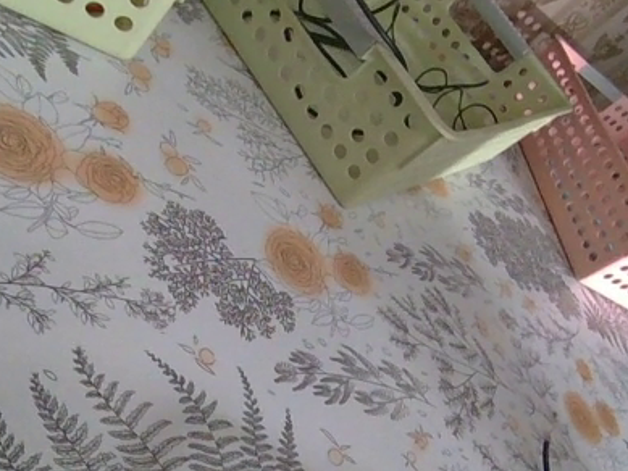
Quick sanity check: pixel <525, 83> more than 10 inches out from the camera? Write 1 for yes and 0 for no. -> 1
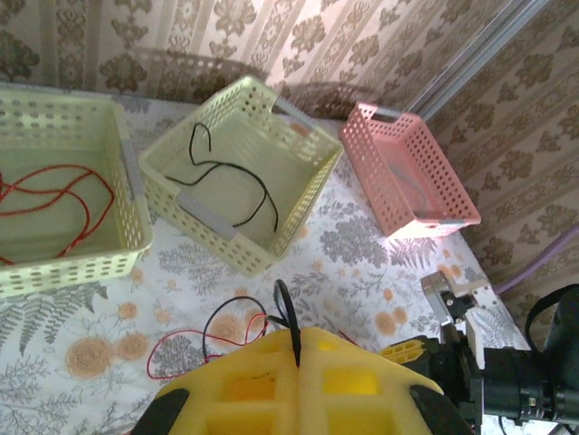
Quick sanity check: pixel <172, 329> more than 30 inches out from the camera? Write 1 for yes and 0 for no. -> 0
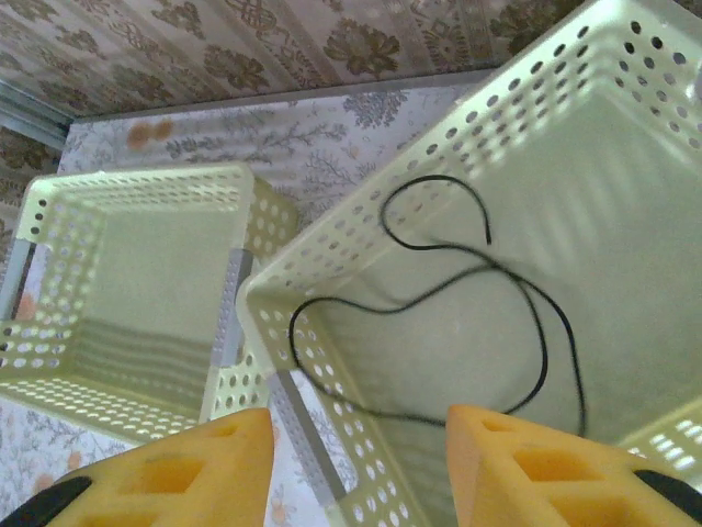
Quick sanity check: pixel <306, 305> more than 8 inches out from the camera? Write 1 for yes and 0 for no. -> 1
